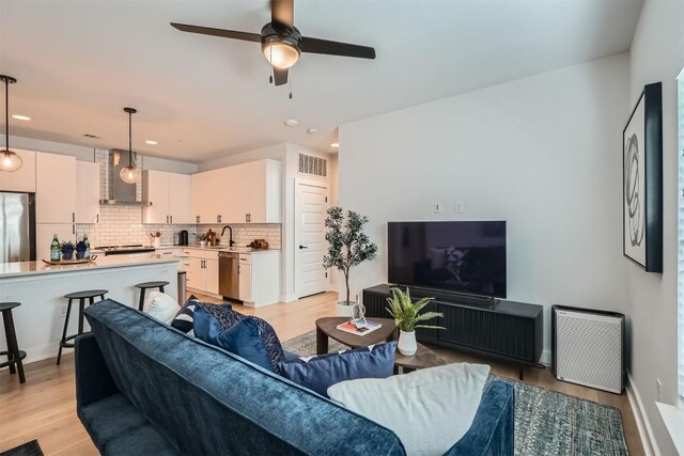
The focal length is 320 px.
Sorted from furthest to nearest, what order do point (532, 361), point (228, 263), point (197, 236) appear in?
1. point (197, 236)
2. point (228, 263)
3. point (532, 361)

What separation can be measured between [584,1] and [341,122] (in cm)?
282

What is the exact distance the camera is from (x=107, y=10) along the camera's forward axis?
2105 millimetres

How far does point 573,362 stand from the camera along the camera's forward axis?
2617 mm

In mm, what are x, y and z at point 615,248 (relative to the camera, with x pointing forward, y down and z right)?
(2680, 171, 2300)

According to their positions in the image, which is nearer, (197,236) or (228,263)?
(228,263)

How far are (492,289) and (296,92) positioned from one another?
2.81 metres

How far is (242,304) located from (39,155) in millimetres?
3734

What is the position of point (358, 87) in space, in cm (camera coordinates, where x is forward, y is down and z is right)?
(329, -146, 17)

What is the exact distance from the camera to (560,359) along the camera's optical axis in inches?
105

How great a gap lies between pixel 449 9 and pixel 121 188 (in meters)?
6.19

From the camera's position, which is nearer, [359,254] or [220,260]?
[359,254]

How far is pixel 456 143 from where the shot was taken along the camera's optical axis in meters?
3.51

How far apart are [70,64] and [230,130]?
211cm

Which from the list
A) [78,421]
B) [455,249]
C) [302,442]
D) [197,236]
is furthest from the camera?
[197,236]

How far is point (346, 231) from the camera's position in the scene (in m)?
4.18

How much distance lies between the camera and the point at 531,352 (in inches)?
104

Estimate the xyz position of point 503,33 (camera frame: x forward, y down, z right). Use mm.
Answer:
(2404, -1470, 1223)

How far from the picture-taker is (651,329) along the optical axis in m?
1.84

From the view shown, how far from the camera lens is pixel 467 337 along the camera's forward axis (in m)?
2.96

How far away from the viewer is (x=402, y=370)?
2.14 meters

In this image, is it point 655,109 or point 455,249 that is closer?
point 655,109

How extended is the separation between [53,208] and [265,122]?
3573 millimetres
